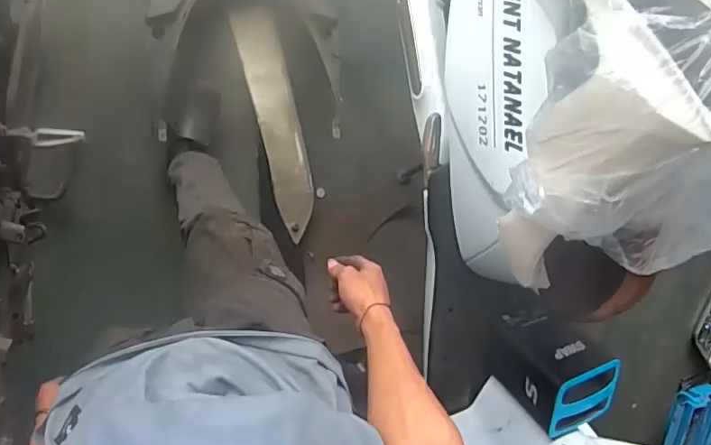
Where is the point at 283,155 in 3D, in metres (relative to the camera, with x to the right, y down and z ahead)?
(-0.179, -0.169, 1.390)

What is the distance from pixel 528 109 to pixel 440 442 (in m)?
0.551

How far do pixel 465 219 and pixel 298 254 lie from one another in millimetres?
498

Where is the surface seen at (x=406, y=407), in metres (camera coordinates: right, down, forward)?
(0.058, 0.180, 0.532)

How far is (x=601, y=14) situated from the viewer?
1.992 feet

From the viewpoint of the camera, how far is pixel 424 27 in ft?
3.842

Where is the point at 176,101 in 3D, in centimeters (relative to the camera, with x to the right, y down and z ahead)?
(-41.0, -28.5, 122.8)

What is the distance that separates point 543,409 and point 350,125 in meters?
0.866

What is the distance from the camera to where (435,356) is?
1.296m

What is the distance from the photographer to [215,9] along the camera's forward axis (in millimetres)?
1282

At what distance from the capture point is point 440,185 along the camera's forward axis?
3.625ft

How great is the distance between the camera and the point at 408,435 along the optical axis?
501 millimetres

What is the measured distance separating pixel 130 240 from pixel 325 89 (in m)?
0.628

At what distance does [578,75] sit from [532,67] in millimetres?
179

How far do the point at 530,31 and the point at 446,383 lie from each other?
0.839 meters

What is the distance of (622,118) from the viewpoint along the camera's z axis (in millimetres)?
606

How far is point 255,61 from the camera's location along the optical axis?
134.0 centimetres

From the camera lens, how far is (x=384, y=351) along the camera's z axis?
0.627 metres
